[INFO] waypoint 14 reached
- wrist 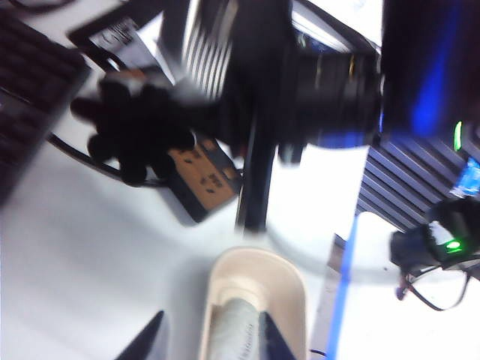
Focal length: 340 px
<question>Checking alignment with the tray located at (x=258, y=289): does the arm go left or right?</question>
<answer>right</answer>
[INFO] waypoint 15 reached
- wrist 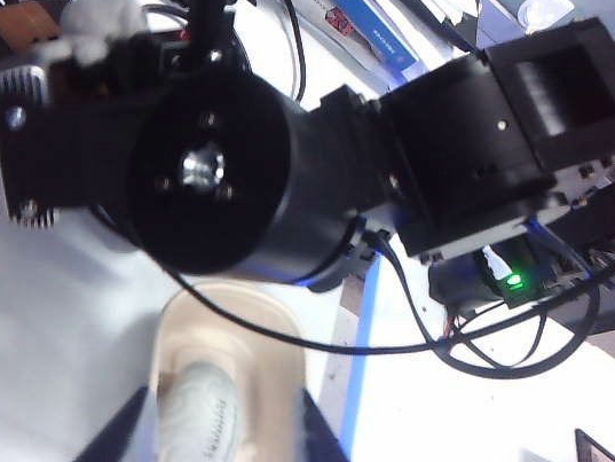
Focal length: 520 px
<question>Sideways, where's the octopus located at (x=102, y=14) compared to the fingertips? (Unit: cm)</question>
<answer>10 to the left</answer>
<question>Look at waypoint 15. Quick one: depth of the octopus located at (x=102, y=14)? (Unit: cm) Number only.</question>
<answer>31</answer>
